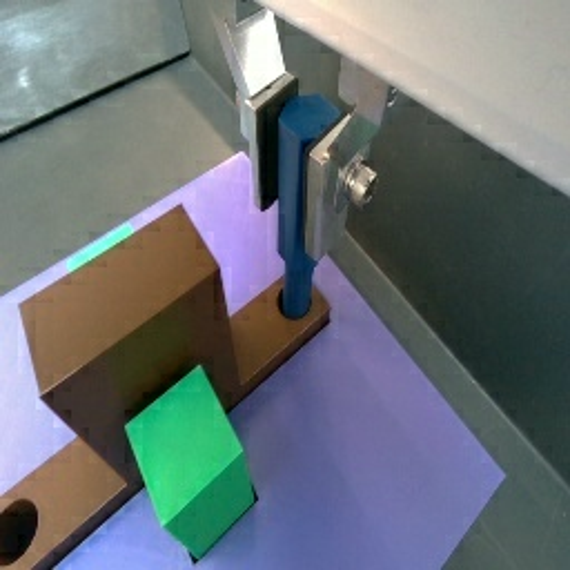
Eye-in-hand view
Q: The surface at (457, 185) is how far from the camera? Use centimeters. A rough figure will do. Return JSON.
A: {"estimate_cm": 22}
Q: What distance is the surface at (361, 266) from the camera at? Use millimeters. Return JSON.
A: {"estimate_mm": 290}
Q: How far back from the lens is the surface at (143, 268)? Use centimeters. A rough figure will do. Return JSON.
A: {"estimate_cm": 12}
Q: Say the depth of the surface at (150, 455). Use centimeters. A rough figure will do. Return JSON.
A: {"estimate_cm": 12}
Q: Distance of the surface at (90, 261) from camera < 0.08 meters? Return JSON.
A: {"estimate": false}
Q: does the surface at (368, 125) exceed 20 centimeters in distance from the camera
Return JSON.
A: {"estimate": false}
